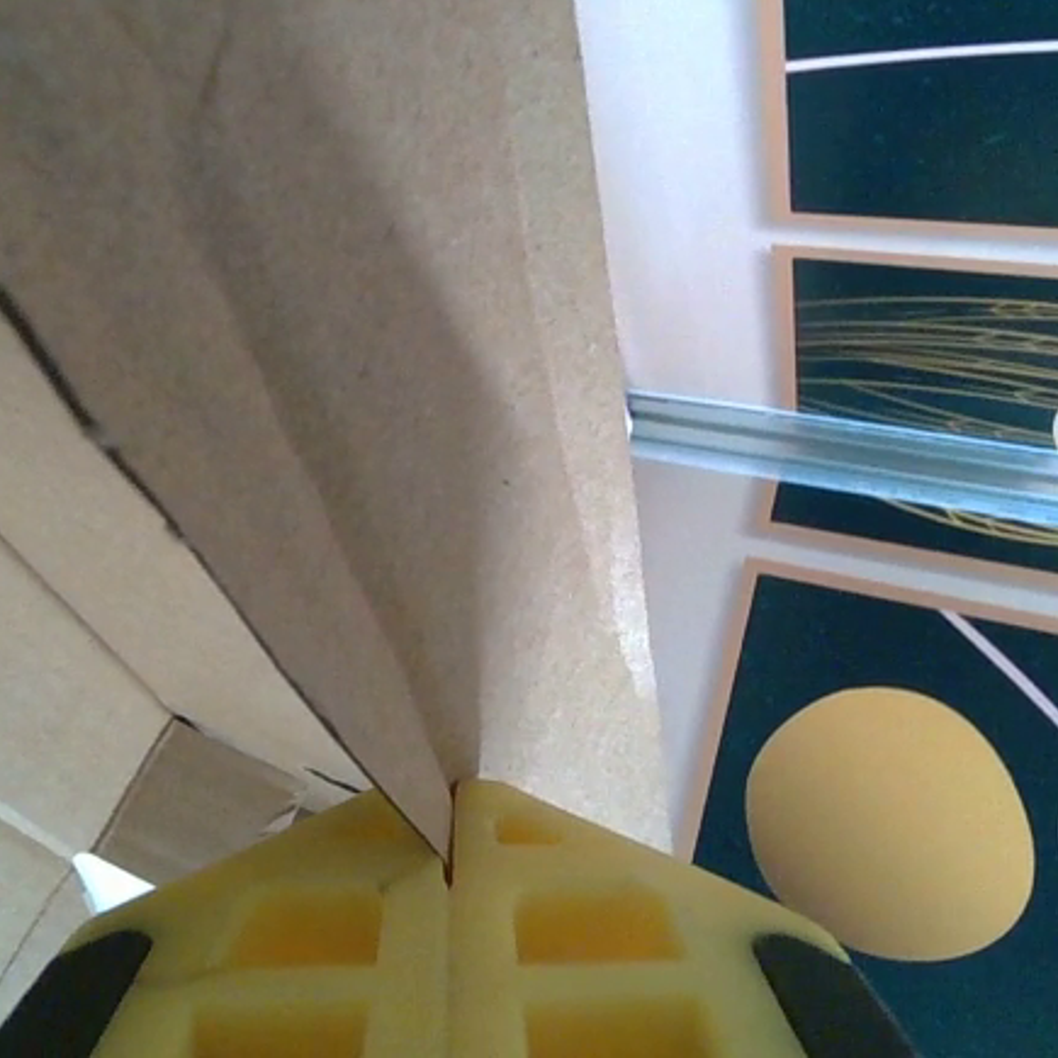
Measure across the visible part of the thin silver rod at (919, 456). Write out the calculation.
Real size ≈ 5.4 cm
Edges: (913, 502), (924, 430)
Apparent size = √((924 - 913)² + (502 - 430)²) = 73 px
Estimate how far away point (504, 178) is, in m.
0.090
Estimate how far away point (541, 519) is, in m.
0.108
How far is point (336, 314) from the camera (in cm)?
7.8
